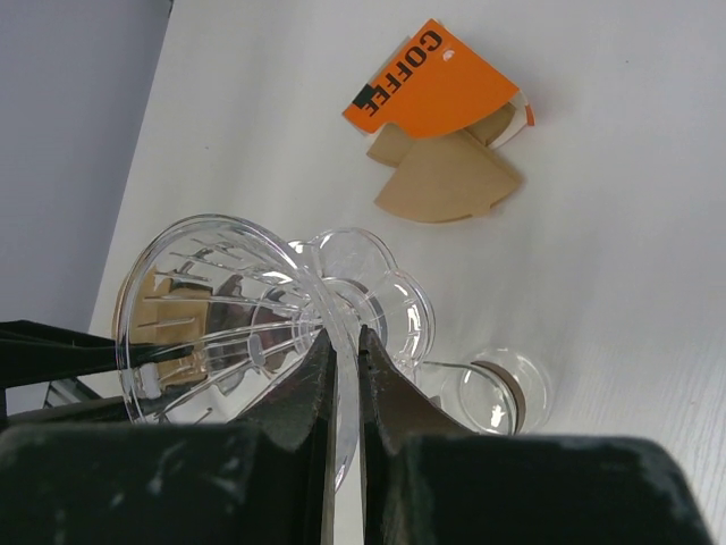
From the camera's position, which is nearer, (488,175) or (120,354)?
(120,354)

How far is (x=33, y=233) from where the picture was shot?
0.72 metres

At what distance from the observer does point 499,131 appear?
1.417 feet

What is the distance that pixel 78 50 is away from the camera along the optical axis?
2.299 ft

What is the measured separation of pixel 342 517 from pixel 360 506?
0.092ft

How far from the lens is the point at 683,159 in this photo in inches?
14.14

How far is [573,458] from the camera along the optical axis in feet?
0.10

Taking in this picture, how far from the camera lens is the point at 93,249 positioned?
2.637 ft

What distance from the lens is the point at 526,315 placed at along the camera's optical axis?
16.04 inches

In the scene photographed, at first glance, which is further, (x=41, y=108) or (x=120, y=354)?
(x=41, y=108)

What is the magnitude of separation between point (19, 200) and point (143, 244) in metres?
0.20

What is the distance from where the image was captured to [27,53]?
2.132 ft

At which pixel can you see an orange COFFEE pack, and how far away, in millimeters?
[437, 85], 411 millimeters

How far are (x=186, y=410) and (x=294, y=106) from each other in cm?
47.8

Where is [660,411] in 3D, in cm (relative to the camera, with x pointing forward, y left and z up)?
(35.0, -23.7, -10.8)

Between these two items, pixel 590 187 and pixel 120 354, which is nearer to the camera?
pixel 120 354

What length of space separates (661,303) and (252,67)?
571 mm

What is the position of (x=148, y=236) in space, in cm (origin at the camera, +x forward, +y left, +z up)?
(69.7, 33.9, 6.2)
